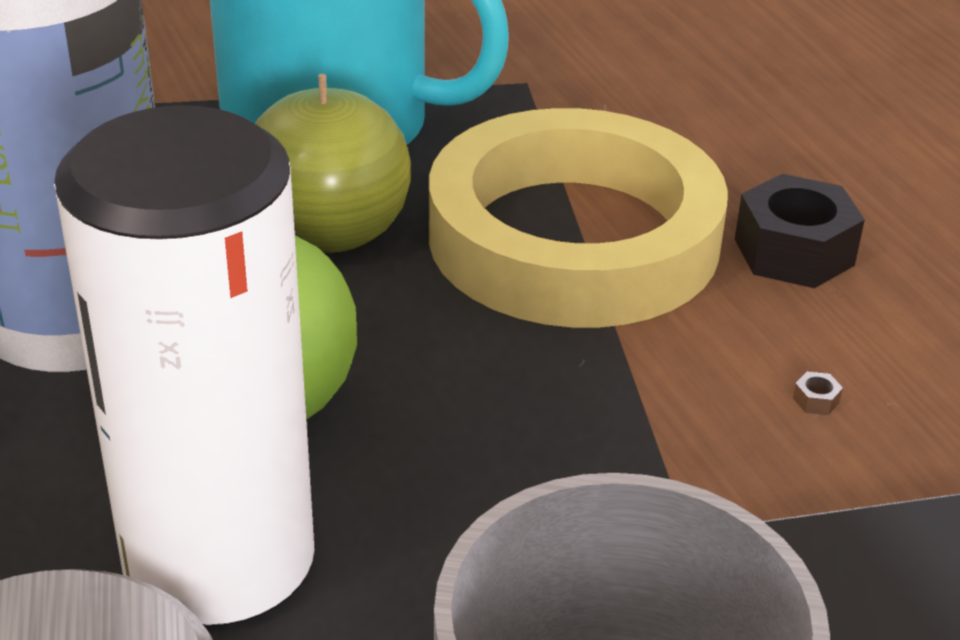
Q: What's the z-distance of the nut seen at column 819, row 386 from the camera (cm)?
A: I'd say 48.9 cm.
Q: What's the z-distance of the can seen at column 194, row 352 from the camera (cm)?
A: I'd say 34.5 cm.
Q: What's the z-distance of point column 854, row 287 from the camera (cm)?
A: I'd say 53.7 cm.
